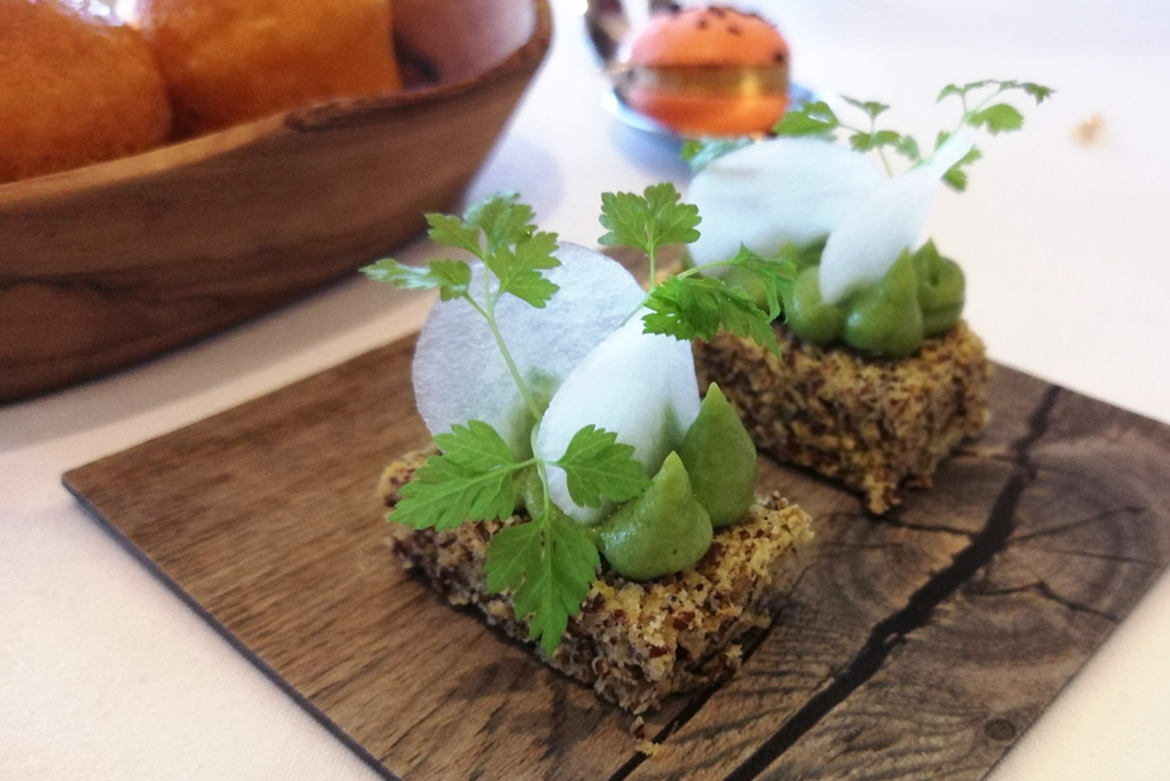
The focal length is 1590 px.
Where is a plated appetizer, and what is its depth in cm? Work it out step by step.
Pixel: (590, 451)
Opposite edges: (510, 196), (665, 694)
Apparent span = √((665 − 510)² + (694 − 196)²) = 522 px
True span ≈ 7.2 cm
Depth = focal length × true span ÷ apparent span = 1590 × 7.2 ÷ 522 = 21.9 cm
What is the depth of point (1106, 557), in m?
0.24
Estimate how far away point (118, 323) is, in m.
0.28
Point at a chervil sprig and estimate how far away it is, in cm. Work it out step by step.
Pixel: (481, 448)
Opposite edges: (477, 205), (549, 653)
Apparent span = √((549 − 477)² + (653 − 205)²) = 454 px
True span ≈ 6.0 cm
Depth = focal length × true span ÷ apparent span = 1590 × 6.0 ÷ 454 = 21.0 cm
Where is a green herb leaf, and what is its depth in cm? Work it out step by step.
Pixel: (543, 574)
Opposite edges: (534, 519), (555, 648)
Apparent span = √((555 − 534)² + (648 − 519)²) = 131 px
True span ≈ 1.7 cm
Depth = focal length × true span ÷ apparent span = 1590 × 1.7 ÷ 131 = 20.6 cm
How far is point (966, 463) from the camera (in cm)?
26.9
